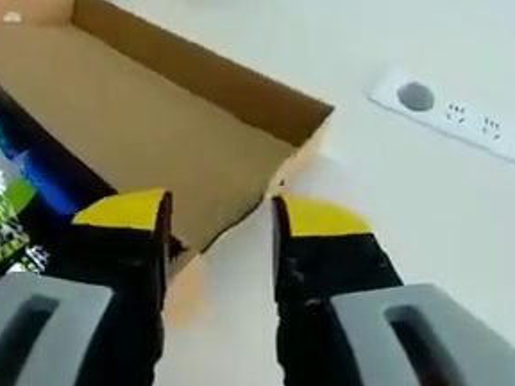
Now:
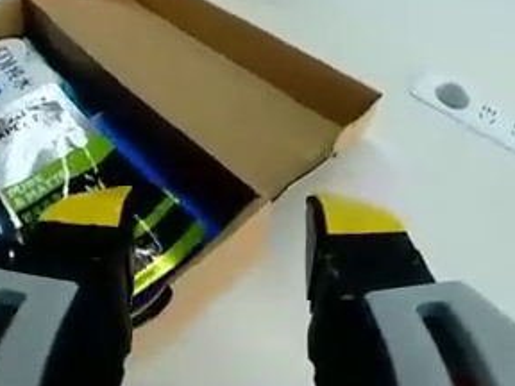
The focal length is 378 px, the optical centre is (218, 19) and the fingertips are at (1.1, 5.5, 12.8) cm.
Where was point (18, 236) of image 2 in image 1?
out of view
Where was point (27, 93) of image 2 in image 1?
out of view
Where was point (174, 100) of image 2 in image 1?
[106, 132]
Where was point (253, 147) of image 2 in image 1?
[192, 179]
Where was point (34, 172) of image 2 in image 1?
out of view
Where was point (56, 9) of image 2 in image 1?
out of view
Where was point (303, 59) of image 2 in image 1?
[247, 76]
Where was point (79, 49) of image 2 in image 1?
out of view
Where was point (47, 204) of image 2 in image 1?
out of view
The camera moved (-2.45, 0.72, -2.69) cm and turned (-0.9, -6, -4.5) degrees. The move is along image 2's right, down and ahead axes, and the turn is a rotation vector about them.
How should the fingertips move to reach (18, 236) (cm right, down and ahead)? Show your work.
Same point in image 1: out of view, so can't triangulate
Estimated depth ≈ 15.1 cm
Right of the camera ≈ -10.3 cm
Down from the camera ≈ 11.2 cm
From the fingertips = (right, down, depth) - fingertips = (-10.3, 11.2, 15.1) - (1.1, 5.5, 12.8) = (-11.4, 5.7, 2.3) cm
Between the fingers? no
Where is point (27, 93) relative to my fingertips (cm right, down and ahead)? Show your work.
Same point in image 1: out of view, so can't triangulate
Estimated depth ≈ 24.3 cm
Right of the camera ≈ -13.7 cm
Down from the camera ≈ 5.3 cm
From the fingertips = (right, down, depth) - fingertips = (-13.7, 5.3, 24.3) - (1.1, 5.5, 12.8) = (-14.8, -0.2, 11.5) cm
Between the fingers? no
